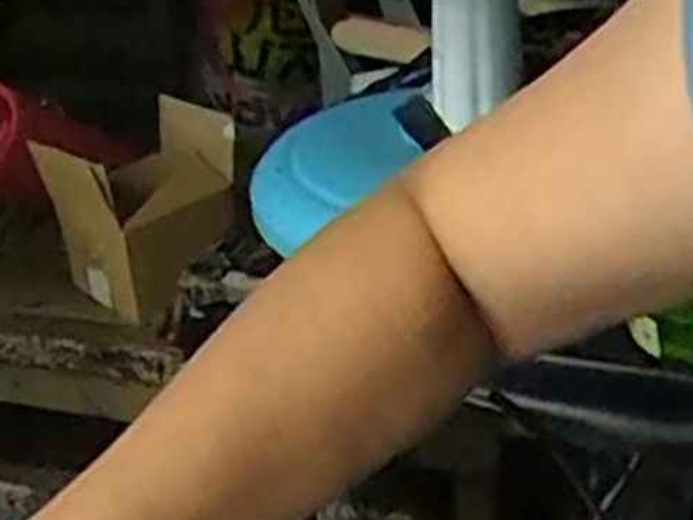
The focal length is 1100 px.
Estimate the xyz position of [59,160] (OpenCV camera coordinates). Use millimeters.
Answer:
(-250, -87, 949)

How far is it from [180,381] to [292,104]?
1784mm

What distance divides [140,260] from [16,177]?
22.2 cm

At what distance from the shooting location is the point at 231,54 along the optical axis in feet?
6.516

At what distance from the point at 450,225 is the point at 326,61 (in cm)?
149.9

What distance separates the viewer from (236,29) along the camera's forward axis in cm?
195.5

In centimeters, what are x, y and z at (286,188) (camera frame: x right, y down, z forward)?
(-4.4, -5.2, 79.9)

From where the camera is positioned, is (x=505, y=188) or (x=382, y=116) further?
(x=382, y=116)

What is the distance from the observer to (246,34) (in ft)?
6.504

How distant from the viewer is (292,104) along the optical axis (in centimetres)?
210.4

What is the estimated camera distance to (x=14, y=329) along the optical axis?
3.510 feet

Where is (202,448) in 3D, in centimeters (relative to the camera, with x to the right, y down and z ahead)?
(-4.3, 5.7, 33.0)

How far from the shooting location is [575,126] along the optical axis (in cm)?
34.1

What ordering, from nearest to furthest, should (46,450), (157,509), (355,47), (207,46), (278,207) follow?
(157,509)
(278,207)
(355,47)
(46,450)
(207,46)

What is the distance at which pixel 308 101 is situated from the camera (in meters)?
2.115

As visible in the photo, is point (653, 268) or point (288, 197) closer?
point (653, 268)

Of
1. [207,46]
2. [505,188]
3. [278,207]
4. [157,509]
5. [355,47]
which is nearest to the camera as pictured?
[157,509]

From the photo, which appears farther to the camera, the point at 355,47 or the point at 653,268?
the point at 355,47

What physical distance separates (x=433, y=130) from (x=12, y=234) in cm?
58.0

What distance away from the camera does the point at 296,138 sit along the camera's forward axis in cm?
83.4

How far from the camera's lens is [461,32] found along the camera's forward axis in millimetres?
772

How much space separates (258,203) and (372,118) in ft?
0.386

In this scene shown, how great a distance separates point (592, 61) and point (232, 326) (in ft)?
0.469
